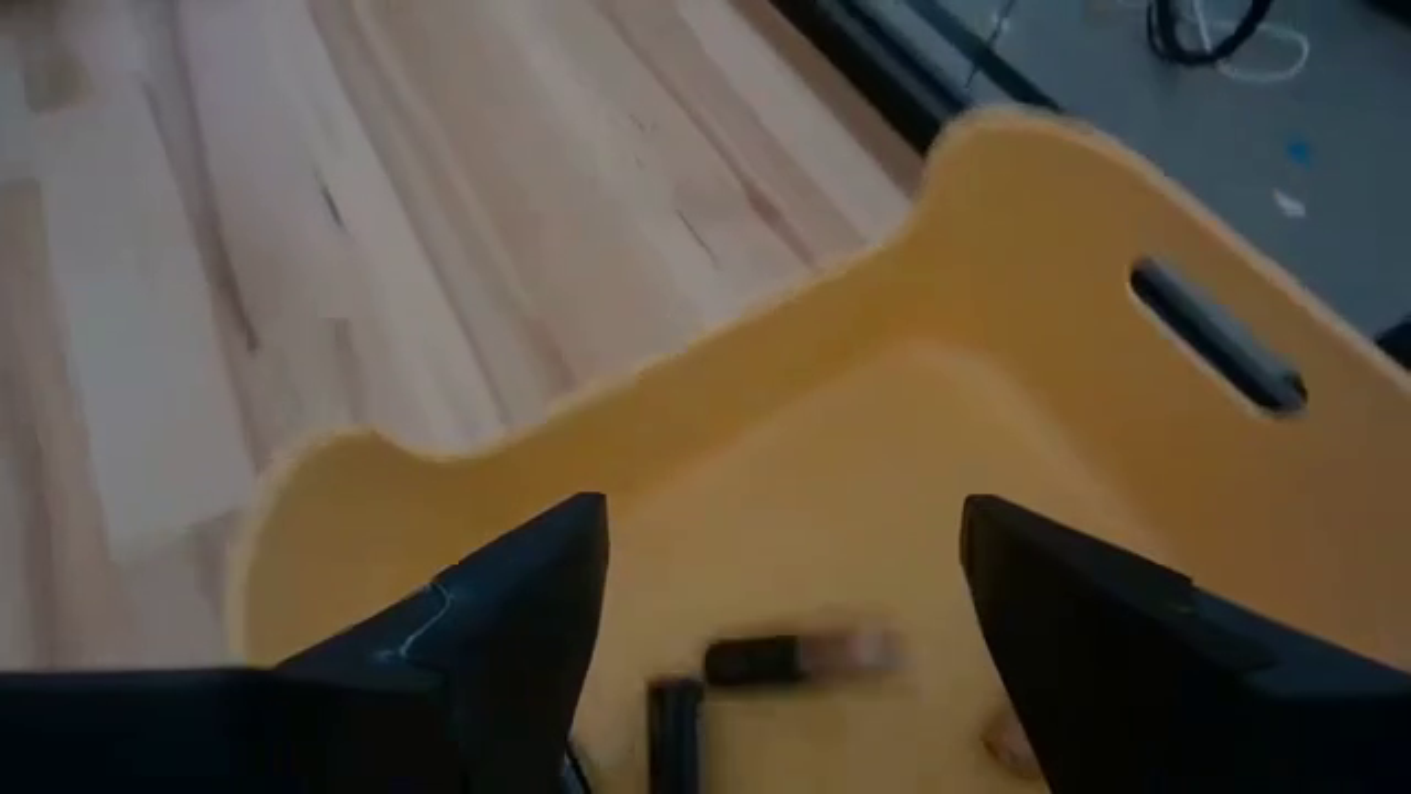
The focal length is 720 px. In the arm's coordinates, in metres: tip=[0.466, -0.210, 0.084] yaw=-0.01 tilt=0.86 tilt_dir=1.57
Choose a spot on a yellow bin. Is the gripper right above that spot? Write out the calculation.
Yellow bin: at (962, 371)
Spot straight below the gripper: (755, 635)
Error right in the image ≈ 0.064 m
Error up in the image ≈ 0.077 m
Image right, in the arm's axes = (cos(yaw), sin(yaw)) = (cos(-0.01), sin(-0.01)) = (1.000, -0.010)
Image up, in the arm's axes = (-sin(yaw), cos(yaw)) = (0.010, 1.000)
Move = error right × image right + error up × image up = 0.064 × (1.000, -0.010) + 0.077 × (0.010, 1.000) = (0.065, 0.076) m
Goal = tip + move = (0.466, -0.210) + (0.065, 0.076) = (0.531, -0.134) m
Length of the move = √(0.065² + 0.076²) = 0.100 m
Lined up (within 0.02 m)? 0.100 ≥ 0.02, so no
